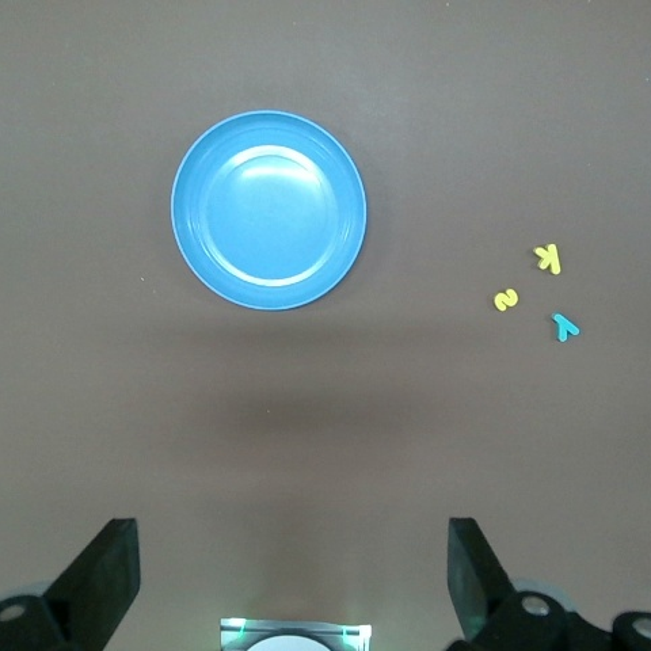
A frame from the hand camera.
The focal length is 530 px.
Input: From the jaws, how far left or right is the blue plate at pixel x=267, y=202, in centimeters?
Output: left: 5.3
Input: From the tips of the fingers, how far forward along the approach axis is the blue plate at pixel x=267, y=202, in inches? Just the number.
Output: 15.7
